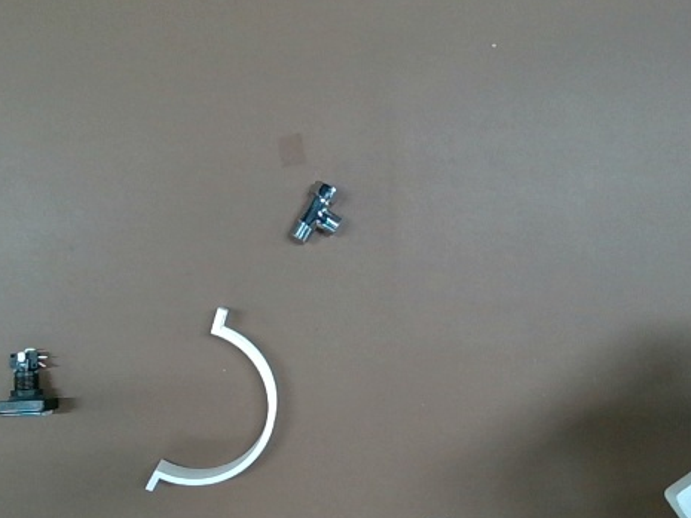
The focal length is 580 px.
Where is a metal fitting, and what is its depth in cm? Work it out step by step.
Position in the image: (317, 215)
Edge pixels: (305, 209), (339, 226)
Size in the image = √((339 - 305)² + (226 - 209)²) = 38 px
Physical size ≈ 3.5 cm
Depth = focal length × physical size / size in the image = 580 × 3.5 / 38 = 53.4 cm
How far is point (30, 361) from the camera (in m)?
0.56
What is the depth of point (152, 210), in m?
0.56
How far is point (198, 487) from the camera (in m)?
0.58
